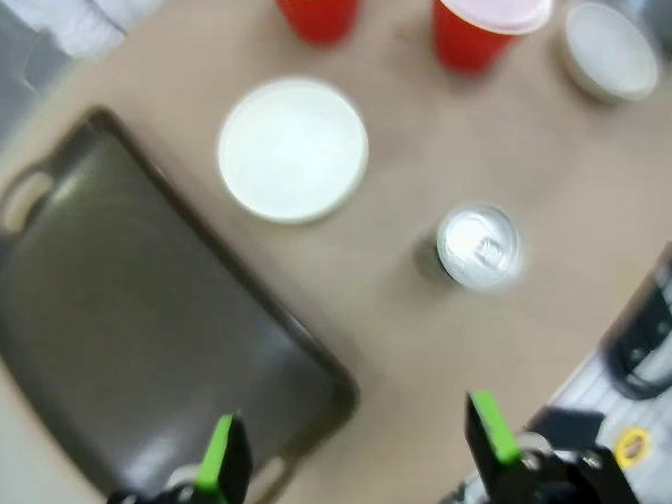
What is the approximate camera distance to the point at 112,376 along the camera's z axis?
12.47 inches

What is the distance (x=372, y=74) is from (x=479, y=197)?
0.156 meters

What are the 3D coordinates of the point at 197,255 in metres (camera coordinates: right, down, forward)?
(-0.118, 0.003, 0.336)

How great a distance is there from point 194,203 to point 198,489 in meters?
0.292

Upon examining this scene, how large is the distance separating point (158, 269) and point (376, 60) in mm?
283

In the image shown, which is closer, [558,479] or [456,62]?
[558,479]

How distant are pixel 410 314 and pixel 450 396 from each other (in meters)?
0.086

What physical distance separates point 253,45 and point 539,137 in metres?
0.303

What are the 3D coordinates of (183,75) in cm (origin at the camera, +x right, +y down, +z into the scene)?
(-14.9, -17.4, 35.9)

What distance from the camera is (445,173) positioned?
36.5cm

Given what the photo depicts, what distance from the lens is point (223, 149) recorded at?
1.034 ft

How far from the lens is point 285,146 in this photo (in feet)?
1.034

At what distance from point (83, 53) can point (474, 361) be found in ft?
1.695

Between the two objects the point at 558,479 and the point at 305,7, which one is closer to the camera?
the point at 558,479

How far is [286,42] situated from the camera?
1.207 feet

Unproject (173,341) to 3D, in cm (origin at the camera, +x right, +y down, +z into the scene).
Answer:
(-13.8, 7.6, 32.5)

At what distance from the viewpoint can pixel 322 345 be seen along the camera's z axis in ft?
1.131

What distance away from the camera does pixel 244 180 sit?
31.3 centimetres

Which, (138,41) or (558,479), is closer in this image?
(558,479)

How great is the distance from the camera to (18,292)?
12.50 inches

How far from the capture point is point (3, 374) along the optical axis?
32.0 centimetres
